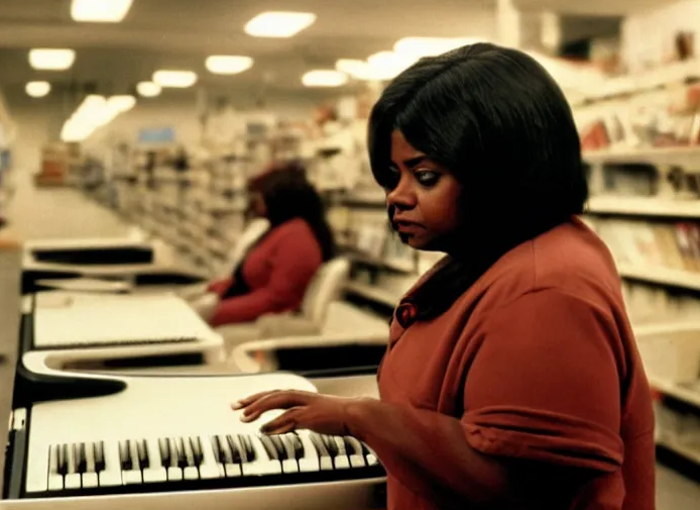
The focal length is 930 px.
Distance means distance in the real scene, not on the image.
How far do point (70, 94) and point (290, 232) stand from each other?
11472 mm

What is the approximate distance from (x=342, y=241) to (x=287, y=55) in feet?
10.8

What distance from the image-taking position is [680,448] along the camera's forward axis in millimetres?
4335

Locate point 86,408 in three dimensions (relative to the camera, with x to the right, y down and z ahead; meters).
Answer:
(-0.50, 0.29, 1.76)

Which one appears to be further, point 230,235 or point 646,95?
point 230,235

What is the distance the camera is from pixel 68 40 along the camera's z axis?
30.3 ft

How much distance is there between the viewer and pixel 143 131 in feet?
45.9

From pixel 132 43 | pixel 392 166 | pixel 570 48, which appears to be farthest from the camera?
pixel 132 43

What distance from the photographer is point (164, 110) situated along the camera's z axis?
1690cm

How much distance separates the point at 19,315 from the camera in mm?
3027

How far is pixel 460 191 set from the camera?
101 centimetres

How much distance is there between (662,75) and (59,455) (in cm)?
359

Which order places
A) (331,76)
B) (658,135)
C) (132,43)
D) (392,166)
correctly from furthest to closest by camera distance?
(331,76) → (132,43) → (658,135) → (392,166)

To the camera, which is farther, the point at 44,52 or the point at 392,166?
the point at 44,52

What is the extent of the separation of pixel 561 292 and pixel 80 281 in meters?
3.59

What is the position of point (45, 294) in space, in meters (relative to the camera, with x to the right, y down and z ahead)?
(-1.15, 0.15, 3.50)

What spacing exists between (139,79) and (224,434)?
39.5 ft

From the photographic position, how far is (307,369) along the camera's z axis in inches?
101

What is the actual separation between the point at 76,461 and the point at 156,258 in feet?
14.1

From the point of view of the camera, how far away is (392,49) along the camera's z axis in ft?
31.2

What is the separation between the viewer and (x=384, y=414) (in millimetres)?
985

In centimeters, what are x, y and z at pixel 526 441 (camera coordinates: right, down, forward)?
(17, 18, 89)

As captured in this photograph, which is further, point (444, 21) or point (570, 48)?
point (444, 21)
